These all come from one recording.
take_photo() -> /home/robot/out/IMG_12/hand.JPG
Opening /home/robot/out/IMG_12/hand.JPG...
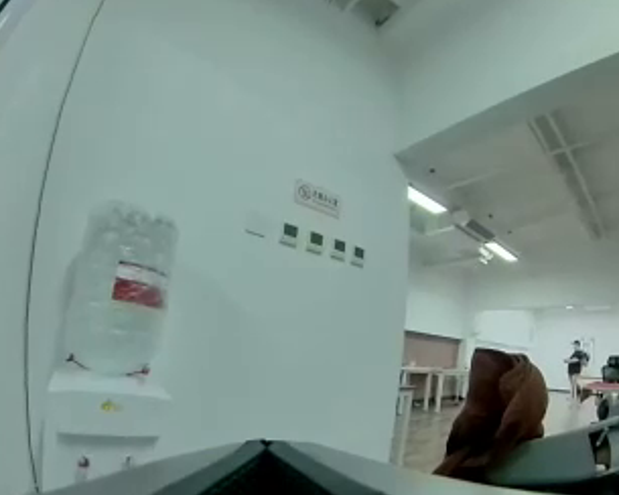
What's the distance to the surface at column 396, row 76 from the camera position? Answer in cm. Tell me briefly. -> Roughly 190.8 cm.
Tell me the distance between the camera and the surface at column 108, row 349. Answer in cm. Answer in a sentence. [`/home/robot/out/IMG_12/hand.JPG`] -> The depth is 59.3 cm.
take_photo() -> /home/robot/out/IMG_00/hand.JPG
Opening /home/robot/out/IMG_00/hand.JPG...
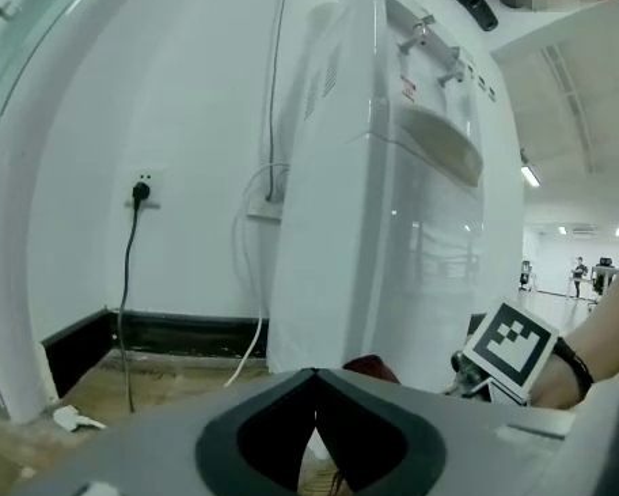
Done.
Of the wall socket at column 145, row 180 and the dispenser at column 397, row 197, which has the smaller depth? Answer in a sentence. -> The dispenser is closer.
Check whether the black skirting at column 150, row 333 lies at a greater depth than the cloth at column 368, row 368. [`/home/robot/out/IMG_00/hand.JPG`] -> yes
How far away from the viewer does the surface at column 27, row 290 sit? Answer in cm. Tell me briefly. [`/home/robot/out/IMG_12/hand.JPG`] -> Depth: 64.8 cm.
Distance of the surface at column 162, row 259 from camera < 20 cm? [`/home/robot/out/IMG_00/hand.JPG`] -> no
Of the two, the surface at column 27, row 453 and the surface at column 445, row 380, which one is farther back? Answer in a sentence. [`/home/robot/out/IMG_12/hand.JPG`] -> The surface at column 445, row 380 is the more distant one.
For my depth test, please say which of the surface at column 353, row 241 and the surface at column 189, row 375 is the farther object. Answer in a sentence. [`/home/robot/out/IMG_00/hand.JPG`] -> I think the surface at column 189, row 375.
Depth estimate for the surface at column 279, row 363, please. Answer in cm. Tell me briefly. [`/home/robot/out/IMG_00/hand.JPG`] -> 34.1 cm, roughly.
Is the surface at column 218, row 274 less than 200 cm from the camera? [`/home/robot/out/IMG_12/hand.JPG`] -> yes
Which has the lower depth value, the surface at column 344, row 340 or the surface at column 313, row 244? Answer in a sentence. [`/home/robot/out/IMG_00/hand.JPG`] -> The surface at column 344, row 340 is in front.
